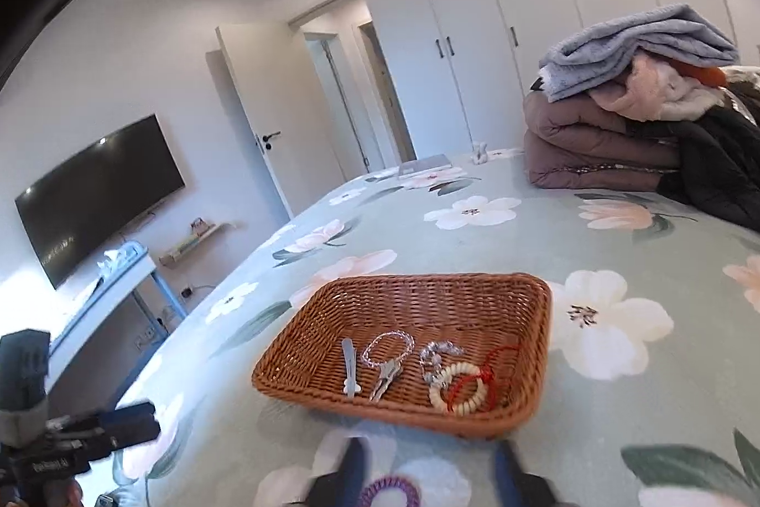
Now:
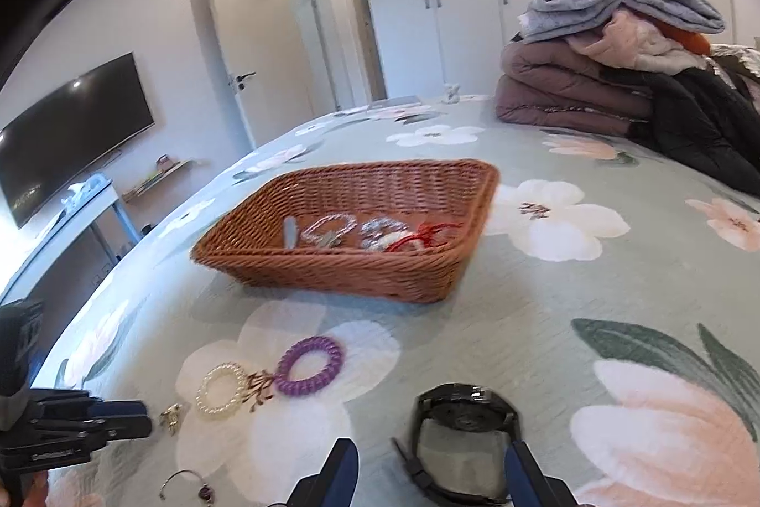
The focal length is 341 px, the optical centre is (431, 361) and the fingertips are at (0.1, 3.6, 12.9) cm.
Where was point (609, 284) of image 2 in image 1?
[657, 400]
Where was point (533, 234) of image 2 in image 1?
[584, 346]
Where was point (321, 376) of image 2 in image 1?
out of view
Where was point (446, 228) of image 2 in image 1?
[502, 352]
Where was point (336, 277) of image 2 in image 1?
[406, 423]
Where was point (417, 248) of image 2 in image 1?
[481, 391]
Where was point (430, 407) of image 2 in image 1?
out of view
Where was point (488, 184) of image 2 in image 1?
[543, 308]
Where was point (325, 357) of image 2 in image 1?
[403, 498]
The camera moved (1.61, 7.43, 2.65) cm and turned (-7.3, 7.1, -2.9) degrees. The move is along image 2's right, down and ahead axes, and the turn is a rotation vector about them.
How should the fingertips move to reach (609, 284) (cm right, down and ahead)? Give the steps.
In image 1: (657, 400)
Lens distortion: too large to triangulate
Estimated depth ≈ 24.9 cm
Right of the camera ≈ 14.7 cm
Down from the camera ≈ -6.3 cm
Offset = (right, down, depth) − fingertips = (14.7, -6.3, 24.9) − (0.1, 3.6, 12.9) = (14.6, -9.9, 12.0) cm
Between the fingers? no
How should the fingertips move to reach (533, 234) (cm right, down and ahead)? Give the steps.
In image 1: (584, 346)
Lens distortion: too large to triangulate
Estimated depth ≈ 30.2 cm
Right of the camera ≈ 9.8 cm
Down from the camera ≈ -12.2 cm
Offset = (right, down, depth) − fingertips = (9.8, -12.2, 30.2) − (0.1, 3.6, 12.9) = (9.7, -15.8, 17.3) cm
Between the fingers? no
